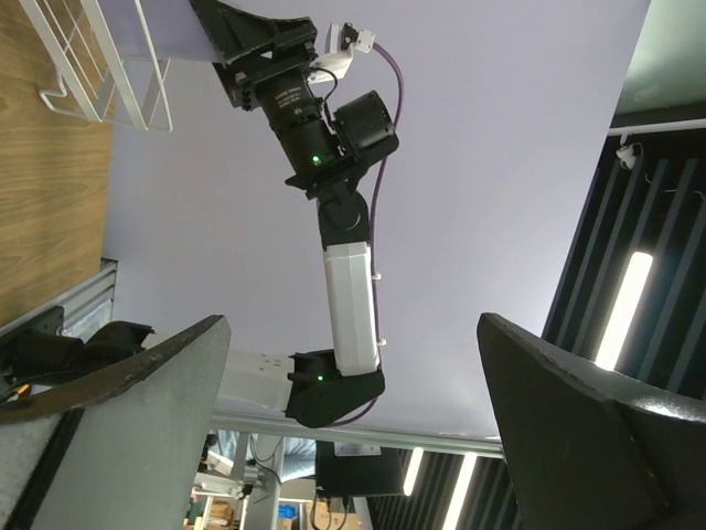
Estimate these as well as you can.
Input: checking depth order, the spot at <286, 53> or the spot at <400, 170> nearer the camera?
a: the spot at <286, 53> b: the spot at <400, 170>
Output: a
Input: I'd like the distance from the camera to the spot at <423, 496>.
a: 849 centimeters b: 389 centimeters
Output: b
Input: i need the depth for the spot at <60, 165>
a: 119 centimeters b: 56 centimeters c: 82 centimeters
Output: b
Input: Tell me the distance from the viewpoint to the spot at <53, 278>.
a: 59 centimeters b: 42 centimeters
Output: a
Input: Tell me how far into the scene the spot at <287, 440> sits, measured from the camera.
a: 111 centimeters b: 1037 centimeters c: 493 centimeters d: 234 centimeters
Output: a
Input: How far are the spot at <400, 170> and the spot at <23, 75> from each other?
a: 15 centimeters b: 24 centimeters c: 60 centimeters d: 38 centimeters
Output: c
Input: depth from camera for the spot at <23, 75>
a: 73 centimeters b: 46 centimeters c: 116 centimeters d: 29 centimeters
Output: b
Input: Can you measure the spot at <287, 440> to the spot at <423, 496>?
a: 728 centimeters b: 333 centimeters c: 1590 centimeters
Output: b
